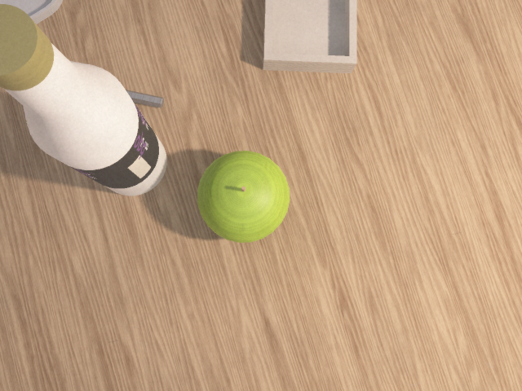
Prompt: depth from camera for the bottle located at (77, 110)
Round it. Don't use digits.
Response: Twenty-five centimetres

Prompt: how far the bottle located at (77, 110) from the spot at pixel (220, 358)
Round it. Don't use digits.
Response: Twenty-four centimetres

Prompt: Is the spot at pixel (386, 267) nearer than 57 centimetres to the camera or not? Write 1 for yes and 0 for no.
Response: 1

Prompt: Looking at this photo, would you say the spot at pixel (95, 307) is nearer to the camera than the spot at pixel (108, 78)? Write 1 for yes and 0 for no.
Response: 0

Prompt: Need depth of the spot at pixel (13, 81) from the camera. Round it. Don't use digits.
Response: Twenty centimetres

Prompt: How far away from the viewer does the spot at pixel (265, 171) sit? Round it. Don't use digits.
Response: Thirty-six centimetres

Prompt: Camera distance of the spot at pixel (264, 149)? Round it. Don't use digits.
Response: Forty-three centimetres

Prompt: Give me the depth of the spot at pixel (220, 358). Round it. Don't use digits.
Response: Forty centimetres

